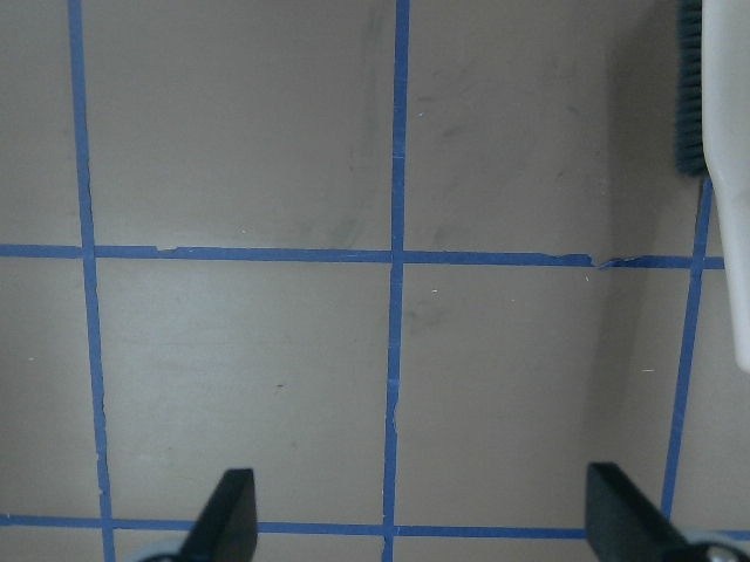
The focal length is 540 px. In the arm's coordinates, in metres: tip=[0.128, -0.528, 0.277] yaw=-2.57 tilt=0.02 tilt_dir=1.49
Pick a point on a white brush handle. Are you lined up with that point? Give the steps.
White brush handle: pixel (724, 41)
Going straight down, the gripper lands at: (398, 314)
Offset right in the image ≈ 0.214 m
Offset up in the image ≈ 0.190 m
Image right, in the arm's axes = (cos(yaw), sin(yaw)) = (cos(-2.57), sin(-2.57)) = (-0.841, -0.541)
Image up, in the arm's axes = (-sin(yaw), cos(yaw)) = (0.541, -0.841)
Move = offset right × image right + offset up × image up = 0.214 × (-0.841, -0.541) + 0.190 × (0.541, -0.841) = (-0.077, -0.276) m
Goal = tip + move = (0.128, -0.528) + (-0.077, -0.276) = (0.051, -0.804) m
Length of the move = √((-0.077)² + (-0.276)²) = 0.287 m
Lined up (within 0.02 m)? 0.287 ≥ 0.02, so no
